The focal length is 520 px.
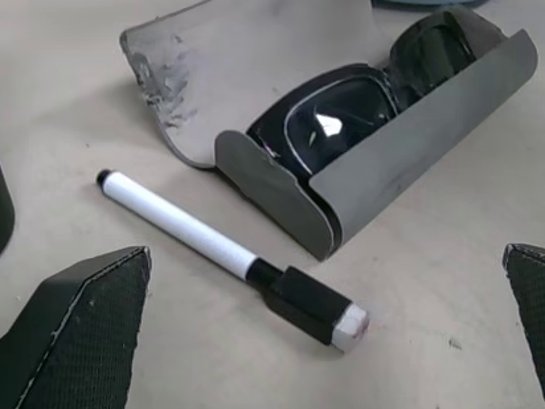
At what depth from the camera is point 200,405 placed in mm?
142

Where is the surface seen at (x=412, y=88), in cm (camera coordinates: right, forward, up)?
(6.1, 22.9, 5.1)

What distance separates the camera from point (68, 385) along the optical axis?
0.068 metres

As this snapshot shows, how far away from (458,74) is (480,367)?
0.126 metres

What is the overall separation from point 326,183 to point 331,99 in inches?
1.60

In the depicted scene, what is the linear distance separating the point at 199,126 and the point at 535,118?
161mm

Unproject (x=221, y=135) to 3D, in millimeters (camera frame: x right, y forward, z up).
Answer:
(-19, 193, 25)

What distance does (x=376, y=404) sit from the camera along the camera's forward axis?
144 mm

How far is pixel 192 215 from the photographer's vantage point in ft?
0.632

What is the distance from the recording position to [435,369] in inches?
6.00

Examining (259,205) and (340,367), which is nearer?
(340,367)

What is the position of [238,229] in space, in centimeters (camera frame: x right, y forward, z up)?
(-1.2, 18.9, -0.9)

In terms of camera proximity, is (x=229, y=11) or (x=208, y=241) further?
(x=229, y=11)

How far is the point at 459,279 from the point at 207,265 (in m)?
0.087

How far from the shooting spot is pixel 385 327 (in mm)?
162

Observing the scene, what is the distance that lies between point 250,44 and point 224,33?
16mm

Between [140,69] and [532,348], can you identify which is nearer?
[532,348]

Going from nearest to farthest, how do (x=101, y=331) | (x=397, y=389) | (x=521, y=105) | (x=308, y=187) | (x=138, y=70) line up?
(x=101, y=331), (x=397, y=389), (x=308, y=187), (x=138, y=70), (x=521, y=105)

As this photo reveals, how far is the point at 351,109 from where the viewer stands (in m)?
0.202

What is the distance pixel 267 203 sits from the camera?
0.621ft

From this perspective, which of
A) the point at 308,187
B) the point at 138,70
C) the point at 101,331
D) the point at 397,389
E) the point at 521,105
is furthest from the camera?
the point at 521,105

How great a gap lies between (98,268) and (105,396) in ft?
0.066

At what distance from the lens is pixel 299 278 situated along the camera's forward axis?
162 millimetres
